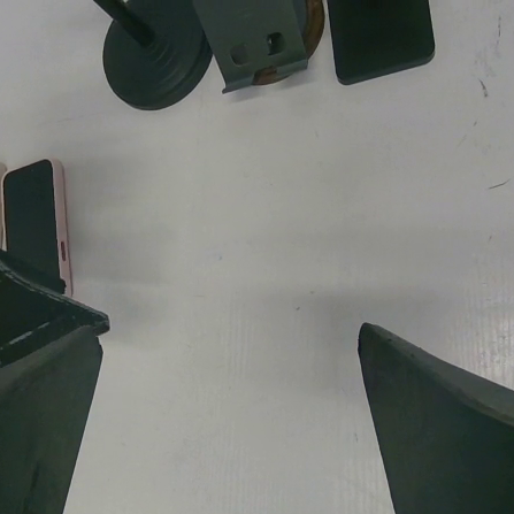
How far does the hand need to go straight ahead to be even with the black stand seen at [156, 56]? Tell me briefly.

317 mm from the fingertips.

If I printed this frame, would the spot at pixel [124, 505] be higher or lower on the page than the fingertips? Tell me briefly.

The spot at pixel [124, 505] is lower in the frame.

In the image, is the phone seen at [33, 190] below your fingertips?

No.

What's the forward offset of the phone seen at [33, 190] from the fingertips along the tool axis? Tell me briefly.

275 mm from the fingertips.

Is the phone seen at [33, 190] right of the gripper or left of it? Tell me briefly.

Should be left.

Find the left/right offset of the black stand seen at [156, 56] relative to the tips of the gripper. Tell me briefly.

66 mm left, approximately.

